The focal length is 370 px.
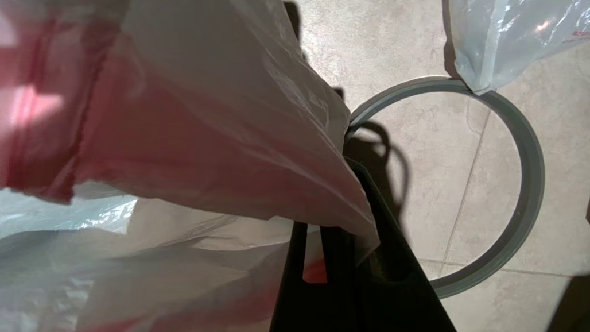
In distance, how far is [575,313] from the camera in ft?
1.535

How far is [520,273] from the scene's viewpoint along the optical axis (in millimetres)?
448

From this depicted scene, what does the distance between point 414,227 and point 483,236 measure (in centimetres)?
8.9

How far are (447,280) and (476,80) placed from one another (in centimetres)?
24.4

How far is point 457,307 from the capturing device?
455 millimetres

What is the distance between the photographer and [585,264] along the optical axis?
0.447 m

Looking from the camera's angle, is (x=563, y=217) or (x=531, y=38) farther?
(x=563, y=217)

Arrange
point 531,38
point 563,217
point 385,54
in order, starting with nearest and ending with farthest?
point 531,38 → point 385,54 → point 563,217

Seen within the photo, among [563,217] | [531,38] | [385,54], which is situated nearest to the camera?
[531,38]

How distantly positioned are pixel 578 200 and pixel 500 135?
0.447ft

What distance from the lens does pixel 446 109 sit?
38.7 centimetres

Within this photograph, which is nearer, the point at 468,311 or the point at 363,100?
the point at 363,100

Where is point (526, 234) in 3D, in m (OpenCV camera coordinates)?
(0.263, 0.077, 0.408)

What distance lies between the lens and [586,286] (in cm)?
45.6

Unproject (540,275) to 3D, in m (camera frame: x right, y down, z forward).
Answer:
(0.310, 0.138, 0.450)

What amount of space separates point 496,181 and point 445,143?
8.0 centimetres

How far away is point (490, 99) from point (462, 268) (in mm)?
203

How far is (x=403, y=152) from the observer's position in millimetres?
397

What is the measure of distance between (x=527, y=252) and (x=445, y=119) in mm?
207

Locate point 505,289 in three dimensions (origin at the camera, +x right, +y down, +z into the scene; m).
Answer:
(0.267, 0.156, 0.453)

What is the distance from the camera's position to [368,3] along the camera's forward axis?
35.4 cm
